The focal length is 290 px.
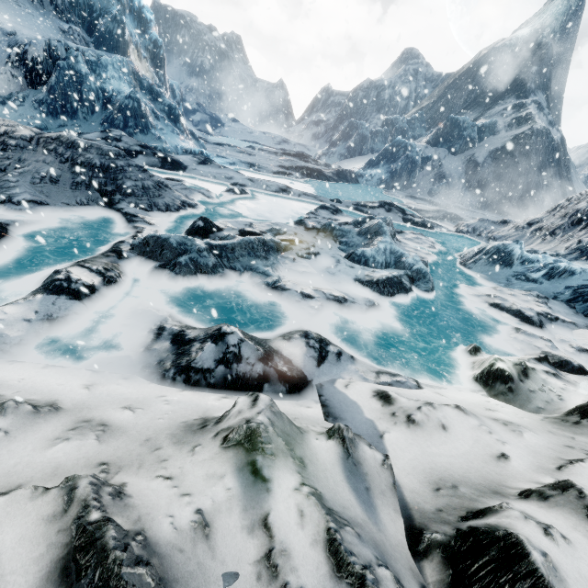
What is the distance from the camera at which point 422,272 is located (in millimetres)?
8930

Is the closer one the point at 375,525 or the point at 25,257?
the point at 375,525

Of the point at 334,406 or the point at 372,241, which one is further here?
the point at 372,241

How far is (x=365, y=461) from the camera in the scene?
2812 mm

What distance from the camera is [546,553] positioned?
1852 millimetres

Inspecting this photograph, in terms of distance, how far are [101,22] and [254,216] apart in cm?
3340

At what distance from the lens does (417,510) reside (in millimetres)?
2555

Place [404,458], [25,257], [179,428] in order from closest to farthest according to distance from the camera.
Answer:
[179,428] → [404,458] → [25,257]

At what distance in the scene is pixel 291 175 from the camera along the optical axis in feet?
85.4

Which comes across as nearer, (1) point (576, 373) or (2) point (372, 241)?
(1) point (576, 373)

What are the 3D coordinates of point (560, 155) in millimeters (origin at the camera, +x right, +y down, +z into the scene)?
(32993, -17093, 36344)

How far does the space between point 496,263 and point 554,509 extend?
11.5 m

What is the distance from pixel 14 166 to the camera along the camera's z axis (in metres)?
8.75

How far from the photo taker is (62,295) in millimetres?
4672

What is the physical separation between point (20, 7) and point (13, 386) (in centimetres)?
3569

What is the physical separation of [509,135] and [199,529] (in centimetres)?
5161

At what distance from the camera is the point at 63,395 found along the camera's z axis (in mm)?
3174

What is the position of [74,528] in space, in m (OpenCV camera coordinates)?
(-1.18, 1.27, 1.59)

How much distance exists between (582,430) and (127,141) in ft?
68.0

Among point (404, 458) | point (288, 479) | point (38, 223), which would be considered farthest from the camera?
point (38, 223)

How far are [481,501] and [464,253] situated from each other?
43.3 ft

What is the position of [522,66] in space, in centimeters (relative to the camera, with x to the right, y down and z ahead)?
(3567, -3553, 4594)

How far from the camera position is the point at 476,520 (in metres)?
2.22
